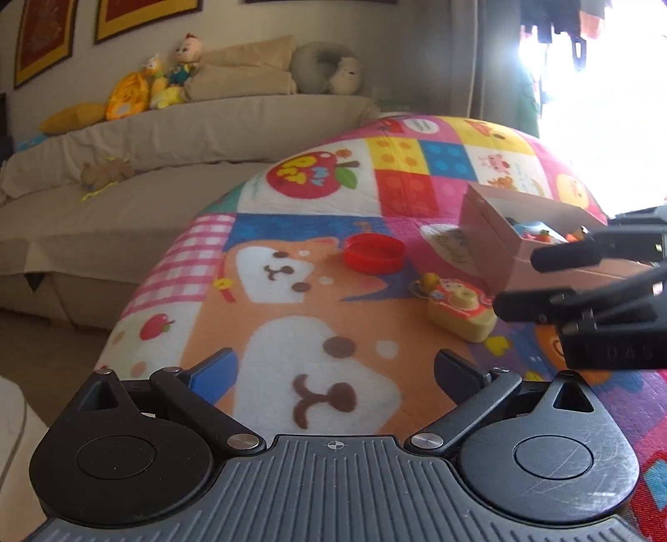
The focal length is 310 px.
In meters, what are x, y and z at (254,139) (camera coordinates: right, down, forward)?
(-0.313, -0.526, 1.105)

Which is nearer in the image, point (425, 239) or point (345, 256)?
point (345, 256)

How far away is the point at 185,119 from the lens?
1.060 meters

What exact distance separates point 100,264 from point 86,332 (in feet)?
1.196

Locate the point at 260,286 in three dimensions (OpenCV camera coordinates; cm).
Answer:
(-6.5, 1.0, 26.8)

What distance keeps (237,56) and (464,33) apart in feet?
2.997

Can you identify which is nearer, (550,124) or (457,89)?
(457,89)

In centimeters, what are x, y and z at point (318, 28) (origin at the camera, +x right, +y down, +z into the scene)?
(-7.2, -110.3, 107.4)

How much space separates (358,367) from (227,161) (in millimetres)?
1159

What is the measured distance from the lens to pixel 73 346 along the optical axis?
78.2 centimetres

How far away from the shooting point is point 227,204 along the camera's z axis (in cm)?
40.9

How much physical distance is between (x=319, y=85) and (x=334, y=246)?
3.453 ft

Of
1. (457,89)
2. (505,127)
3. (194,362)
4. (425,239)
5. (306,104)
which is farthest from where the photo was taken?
(306,104)

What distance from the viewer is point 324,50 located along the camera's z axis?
1071 mm

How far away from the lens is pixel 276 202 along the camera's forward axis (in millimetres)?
417

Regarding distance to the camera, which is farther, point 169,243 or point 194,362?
point 169,243

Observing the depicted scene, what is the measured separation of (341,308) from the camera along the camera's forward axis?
246mm

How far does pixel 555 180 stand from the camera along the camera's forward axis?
1.761 ft

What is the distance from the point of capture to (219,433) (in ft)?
0.208

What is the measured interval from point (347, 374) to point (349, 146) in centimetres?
42.5

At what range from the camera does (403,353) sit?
0.675ft

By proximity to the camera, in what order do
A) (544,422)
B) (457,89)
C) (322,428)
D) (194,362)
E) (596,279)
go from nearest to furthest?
(544,422) < (322,428) < (194,362) < (596,279) < (457,89)

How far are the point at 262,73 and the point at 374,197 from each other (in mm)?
994
